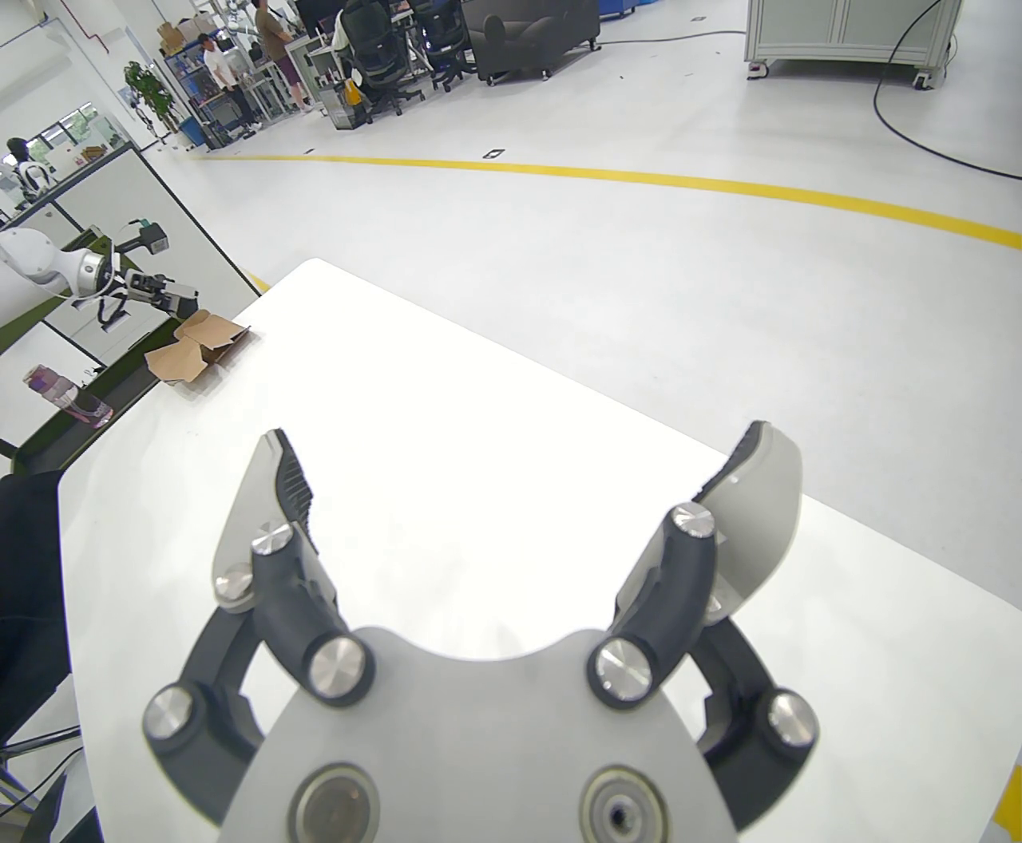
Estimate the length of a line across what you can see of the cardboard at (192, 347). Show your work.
Physical size ≈ 13.7 cm
Edge pixels: (158, 377), (226, 319)
Size in pixels = √((226 - 158)² + (377 - 319)²) = 89 px
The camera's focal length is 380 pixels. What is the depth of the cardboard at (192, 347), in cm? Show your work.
Depth = focal length · physical size / size in pixels = 380 · 13.7 / 89 = 58.5 cm
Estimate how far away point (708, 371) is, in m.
1.070
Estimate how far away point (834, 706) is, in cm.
20.0
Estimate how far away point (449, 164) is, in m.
1.883
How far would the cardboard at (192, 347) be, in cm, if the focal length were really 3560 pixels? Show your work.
Depth = focal length · physical size / size in pixels = 3560 · 13.7 / 89 = 548.0 cm
